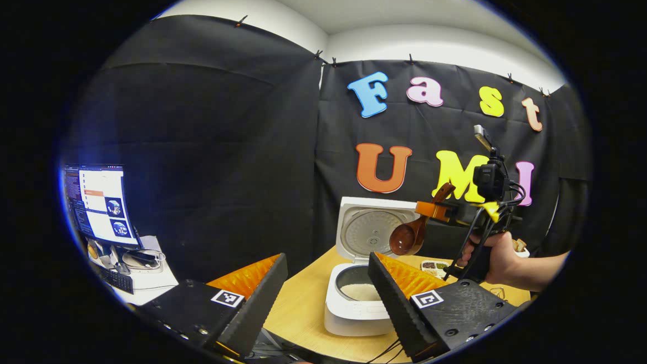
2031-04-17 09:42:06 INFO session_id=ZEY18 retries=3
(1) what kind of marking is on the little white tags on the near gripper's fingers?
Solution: black and white square marker codes
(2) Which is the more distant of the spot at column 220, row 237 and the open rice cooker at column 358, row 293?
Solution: spot at column 220, row 237
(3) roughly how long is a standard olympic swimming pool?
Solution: an olympic swimming pool is 50 metres long.
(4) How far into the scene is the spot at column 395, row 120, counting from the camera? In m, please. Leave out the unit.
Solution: 0.867
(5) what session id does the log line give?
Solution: ZEY18
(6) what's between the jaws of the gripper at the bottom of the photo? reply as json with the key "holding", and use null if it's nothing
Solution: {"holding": null}
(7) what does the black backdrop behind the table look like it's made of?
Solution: it looks like it's made of fabric.
